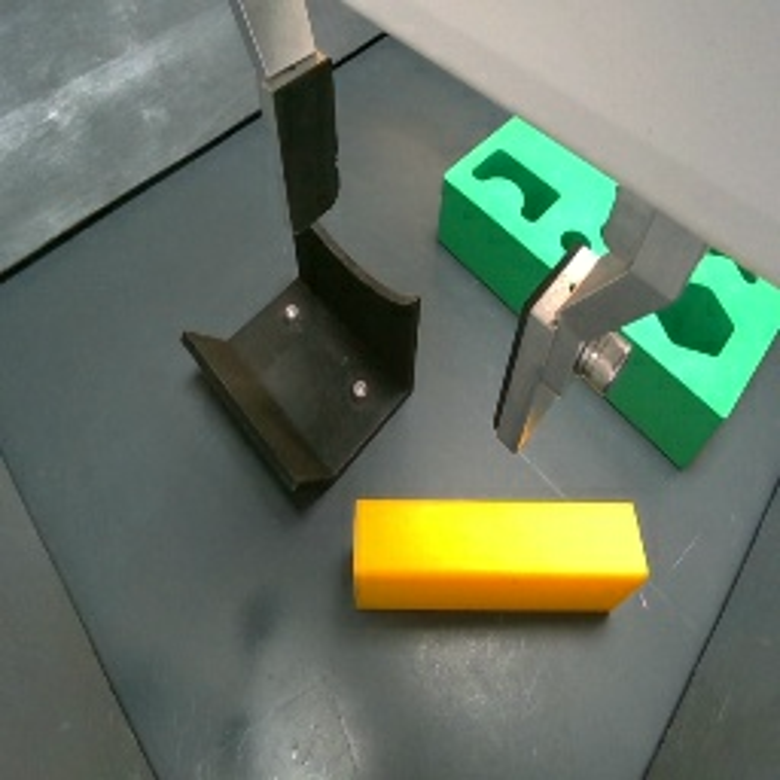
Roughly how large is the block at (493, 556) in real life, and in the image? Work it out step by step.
Real span ~ 14.8 cm
Opposite edges: (354, 556), (644, 556)
Span in pixels = 644 - 354 = 290 px
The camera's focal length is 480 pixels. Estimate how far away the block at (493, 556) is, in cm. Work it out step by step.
Distance from the camera = focal length * real span / span in pixels = 480 * 14.8 / 290 = 24.5 cm
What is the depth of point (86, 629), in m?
0.272
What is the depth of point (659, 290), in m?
0.091
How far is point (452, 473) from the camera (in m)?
0.317
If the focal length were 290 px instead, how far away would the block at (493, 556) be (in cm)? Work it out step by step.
Distance from the camera = focal length * real span / span in pixels = 290 * 14.8 / 290 = 14.8 cm
